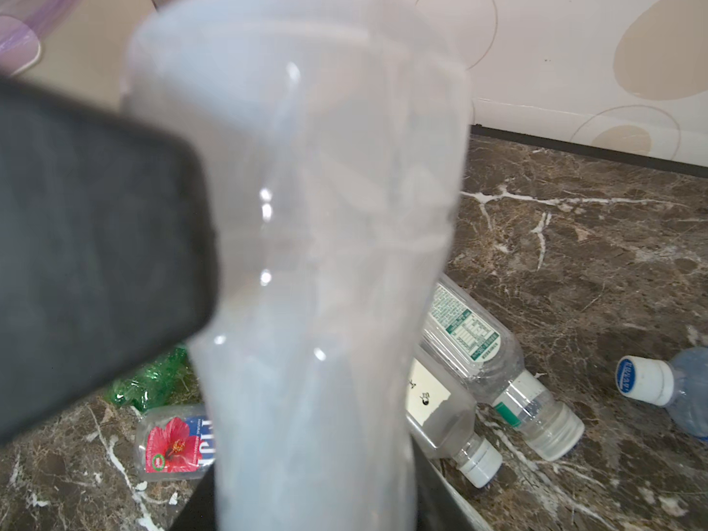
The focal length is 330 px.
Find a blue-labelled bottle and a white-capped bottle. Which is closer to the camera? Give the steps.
Blue-labelled bottle: pixel (707, 390), depth ≈ 22.4 cm
White-capped bottle: pixel (468, 340), depth ≈ 26.5 cm
Comparison: 22.4 < 26.5
Closer to the camera: blue-labelled bottle
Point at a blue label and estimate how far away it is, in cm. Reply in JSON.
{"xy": [626, 368], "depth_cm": 25.3}
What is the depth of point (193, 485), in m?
0.075
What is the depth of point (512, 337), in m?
0.263
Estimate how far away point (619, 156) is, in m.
0.386
